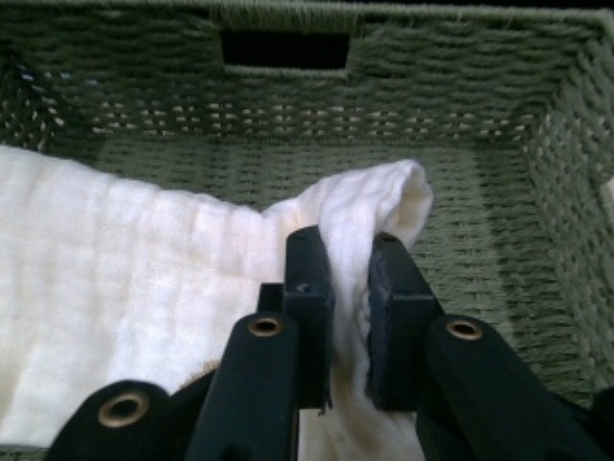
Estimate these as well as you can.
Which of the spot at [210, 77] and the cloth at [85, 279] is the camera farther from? The spot at [210, 77], I'd say.
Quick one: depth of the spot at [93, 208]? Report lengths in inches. I'd say 4 in.
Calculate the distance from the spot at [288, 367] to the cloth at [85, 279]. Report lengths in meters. They're about 0.05 m apart.
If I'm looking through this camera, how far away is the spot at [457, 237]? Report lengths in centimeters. It's roughly 29 cm from the lens.
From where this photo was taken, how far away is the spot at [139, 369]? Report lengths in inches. Depth: 3 in.
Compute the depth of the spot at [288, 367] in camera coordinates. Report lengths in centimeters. The spot at [288, 367] sits about 6 cm away.
